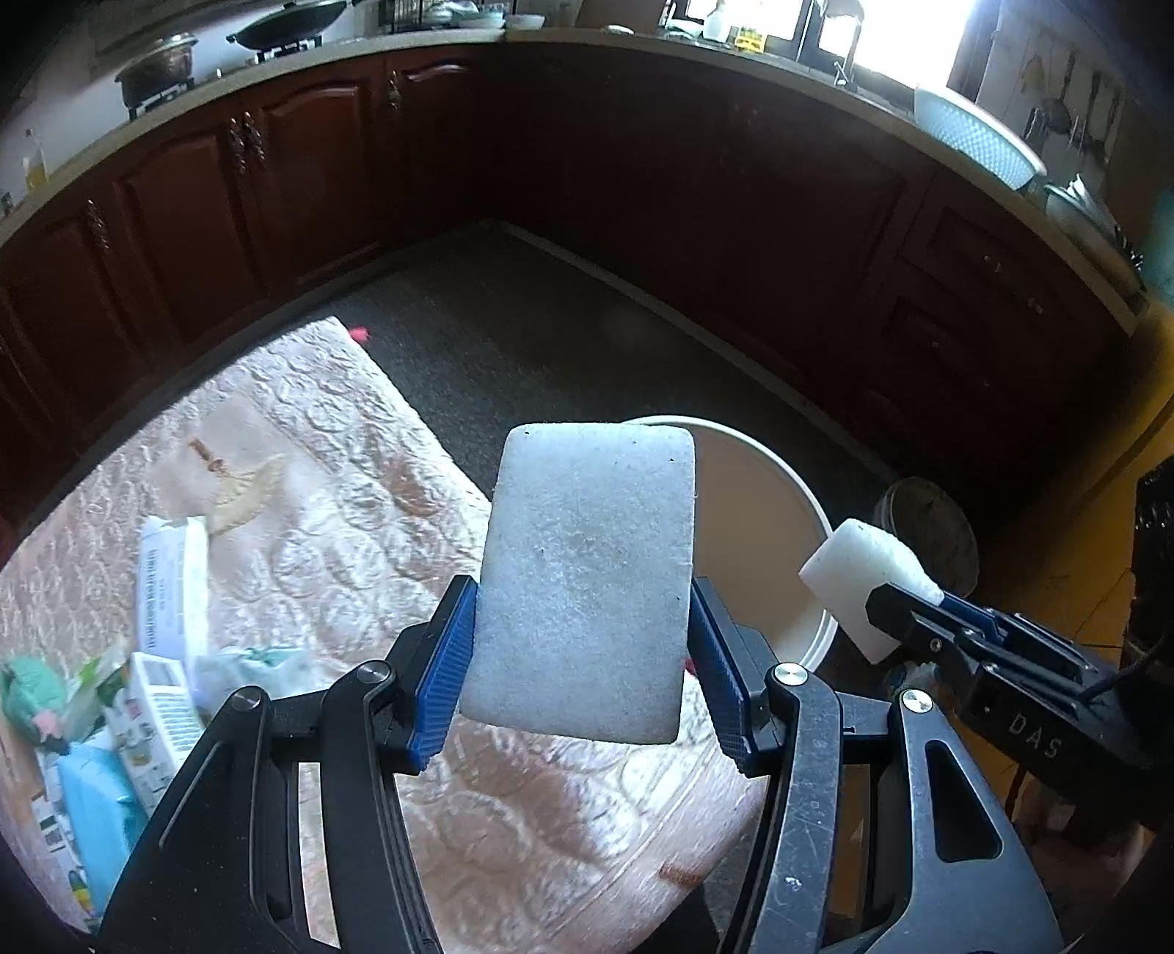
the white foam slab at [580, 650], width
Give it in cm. It measures about 5.2 cm.
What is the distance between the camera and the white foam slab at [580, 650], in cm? The camera is 10.0 cm from the white foam slab at [580, 650].
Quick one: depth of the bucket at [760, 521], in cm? It's 44.7 cm away.
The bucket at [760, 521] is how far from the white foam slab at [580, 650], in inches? The distance is about 15.6 in.
